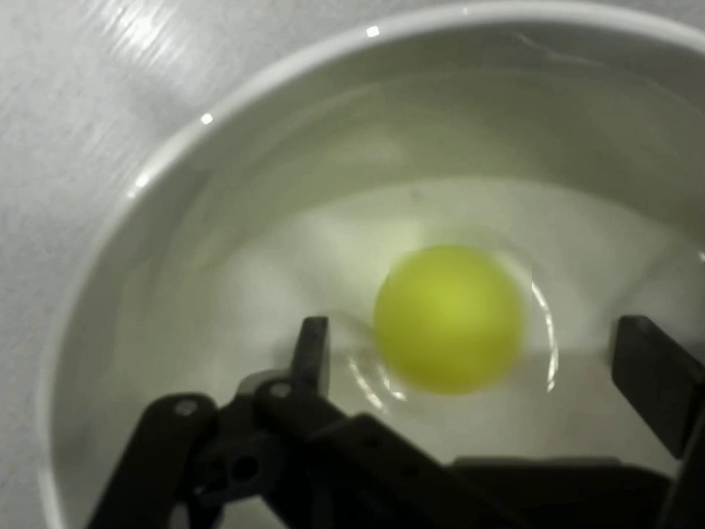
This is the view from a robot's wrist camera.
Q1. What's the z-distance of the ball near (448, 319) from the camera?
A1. 14.5 cm.

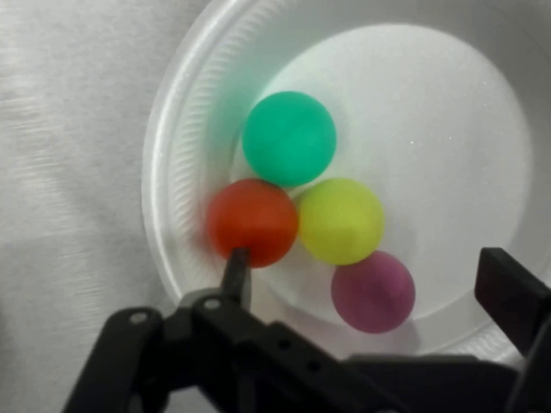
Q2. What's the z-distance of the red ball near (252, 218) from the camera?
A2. 16.5 cm.

